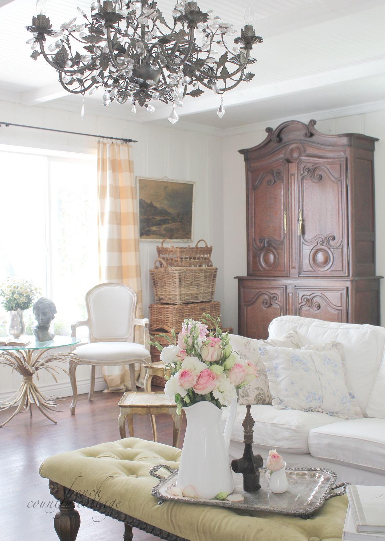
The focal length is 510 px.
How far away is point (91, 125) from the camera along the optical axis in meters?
5.00

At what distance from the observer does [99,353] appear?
4184 mm

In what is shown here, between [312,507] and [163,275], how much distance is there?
3.60m

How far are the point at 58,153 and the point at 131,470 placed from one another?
359 centimetres

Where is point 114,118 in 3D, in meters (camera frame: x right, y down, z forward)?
(-0.79, -1.52, 5.16)

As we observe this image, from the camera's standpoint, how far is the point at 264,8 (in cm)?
299

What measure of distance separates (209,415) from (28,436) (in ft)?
8.06

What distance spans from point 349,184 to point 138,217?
209 cm

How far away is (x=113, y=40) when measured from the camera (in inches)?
69.4

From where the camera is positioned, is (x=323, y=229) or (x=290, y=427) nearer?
(x=290, y=427)

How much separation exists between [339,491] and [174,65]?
5.32ft

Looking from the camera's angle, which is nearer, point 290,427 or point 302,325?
point 290,427

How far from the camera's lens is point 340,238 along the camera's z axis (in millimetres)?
4578

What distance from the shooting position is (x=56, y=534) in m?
2.32

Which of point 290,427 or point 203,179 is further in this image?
point 203,179

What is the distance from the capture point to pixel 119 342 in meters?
4.53

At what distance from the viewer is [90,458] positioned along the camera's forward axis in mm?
2059

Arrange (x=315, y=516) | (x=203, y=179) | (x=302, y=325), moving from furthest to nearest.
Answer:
1. (x=203, y=179)
2. (x=302, y=325)
3. (x=315, y=516)

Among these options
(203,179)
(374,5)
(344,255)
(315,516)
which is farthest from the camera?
(203,179)

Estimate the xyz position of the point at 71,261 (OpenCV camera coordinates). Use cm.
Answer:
(-120, -9, 507)

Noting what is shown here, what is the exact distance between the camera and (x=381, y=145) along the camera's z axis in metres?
4.84

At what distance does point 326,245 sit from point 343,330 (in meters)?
1.80

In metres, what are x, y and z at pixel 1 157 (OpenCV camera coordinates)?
(-1.73, -1.02, 4.66)
